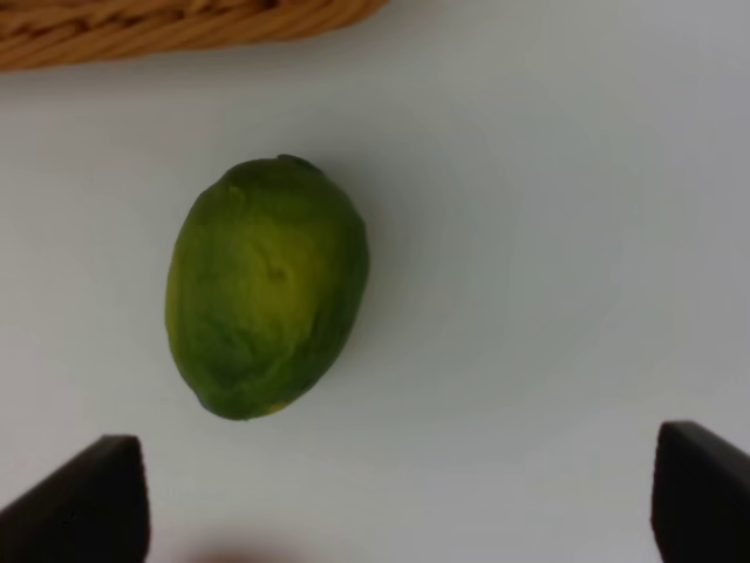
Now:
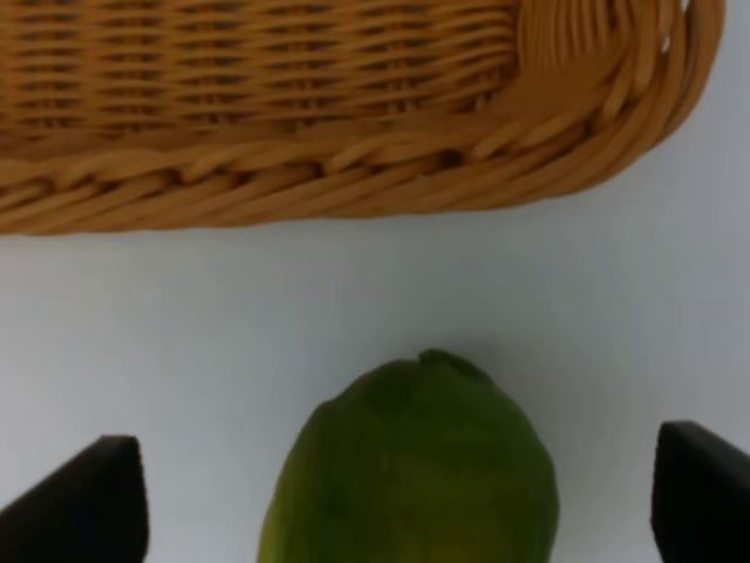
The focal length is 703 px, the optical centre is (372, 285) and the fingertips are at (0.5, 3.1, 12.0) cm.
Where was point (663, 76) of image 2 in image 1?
out of view
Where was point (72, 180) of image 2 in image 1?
[12, 29]
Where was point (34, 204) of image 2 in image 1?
out of view
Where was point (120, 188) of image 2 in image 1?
[46, 34]
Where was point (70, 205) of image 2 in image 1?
[13, 48]
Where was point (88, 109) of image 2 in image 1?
out of view
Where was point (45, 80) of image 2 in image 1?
out of view
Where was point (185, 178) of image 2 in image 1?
[90, 25]
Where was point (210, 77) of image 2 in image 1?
out of view
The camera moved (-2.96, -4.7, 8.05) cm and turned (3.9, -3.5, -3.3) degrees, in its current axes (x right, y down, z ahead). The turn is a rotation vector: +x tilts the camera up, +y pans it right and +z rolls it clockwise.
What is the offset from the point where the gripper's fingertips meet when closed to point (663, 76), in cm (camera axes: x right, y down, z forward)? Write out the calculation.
Match in image 1: out of view, so can't triangulate
Estimated depth: about 14.6 cm
Right of the camera = (x - centre x) * depth / focal length = (663 - 372) * 14.6 / 703 = 6.0 cm
Down from the camera = (y - centre y) * depth / focal length = (76 - 285) * 14.6 / 703 = -4.3 cm
From the fingertips = (right, down, depth) - fingertips = (6.0, -4.3, 14.6) - (0.5, 3.1, 12.0) = (5.5, -7.4, 2.6) cm
Between the fingers? no
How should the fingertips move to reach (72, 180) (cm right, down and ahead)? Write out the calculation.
Match in image 1: (12, 29)
Lens distortion: small
With the camera's turn undone = (12, 29) rotated by (-3.9, 3.5, 3.3) degrees = (85, 70)
Shift in y = 70 - 180 = -110 px
Pixels from centre = 70 - 285 = -215 px
Depth = (focal length * move down - pixels from centre * move ahead) / shift = (703 * (-4.7) - (-215) * 8.05) / (-110) = (-3304.1 - (-1730.75)) / (-110) = -1573.35 / (-110) = 14.3 cm
Right of the camera = (x - centre x) * depth / focal length = (72 - 372) * 14.3 / 703 = -6.1 cm
Down from the camera = (y - centre y) * depth / focal length = (180 - 285) * 14.3 / 703 = -2.1 cm
From the fingertips = (right, down, depth) - fingertips = (-6.1, -2.1, 14.3) - (0.5, 3.1, 12.0) = (-6.6, -5.2, 2.3) cm
Between the fingers? no
